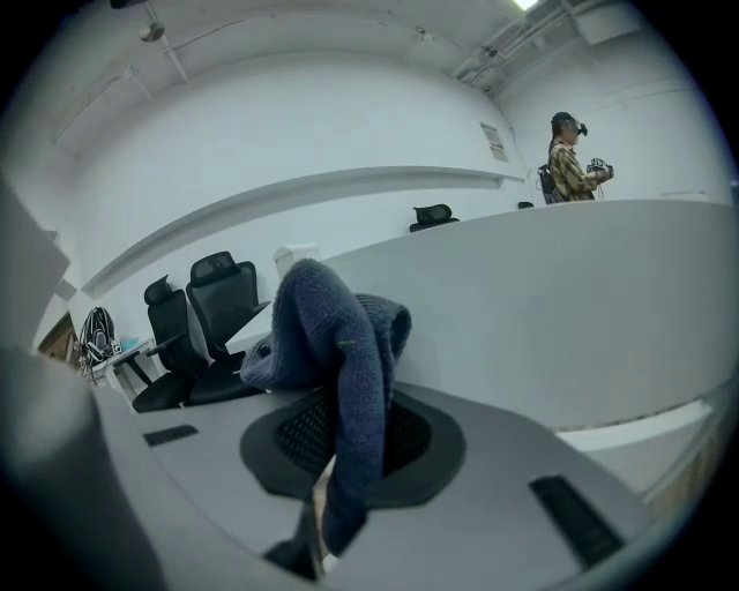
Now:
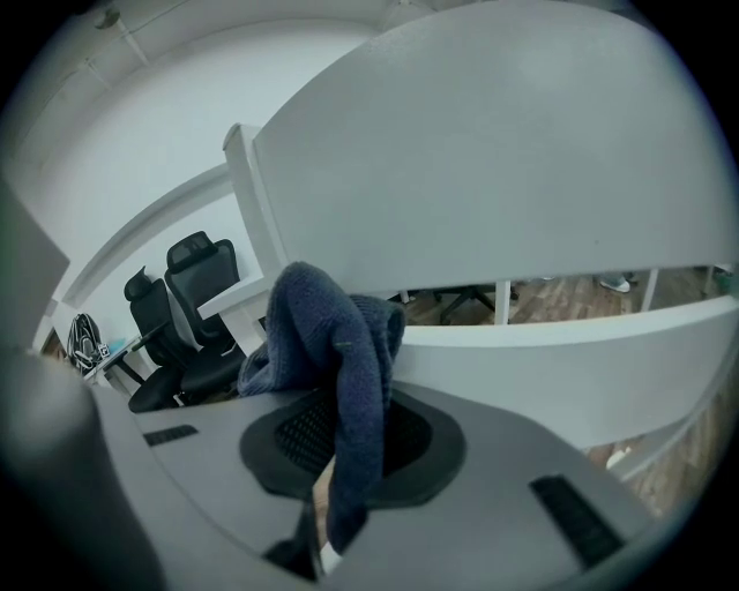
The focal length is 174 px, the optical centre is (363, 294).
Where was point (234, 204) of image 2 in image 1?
[264, 228]
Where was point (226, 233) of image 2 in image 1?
[251, 256]
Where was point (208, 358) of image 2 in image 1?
[220, 373]
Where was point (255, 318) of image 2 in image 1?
hidden
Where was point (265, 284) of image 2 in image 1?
hidden
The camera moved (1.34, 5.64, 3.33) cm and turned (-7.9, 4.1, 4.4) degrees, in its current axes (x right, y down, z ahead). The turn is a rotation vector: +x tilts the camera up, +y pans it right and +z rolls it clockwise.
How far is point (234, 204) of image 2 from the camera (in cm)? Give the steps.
Same point in image 1: (264, 228)
Lens distortion: too large to triangulate
Depth by eye ≈ 94.8 cm
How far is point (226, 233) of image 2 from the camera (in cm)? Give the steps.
Same point in image 1: (251, 256)
Lens distortion: too large to triangulate
Depth by eye ≈ 97.9 cm
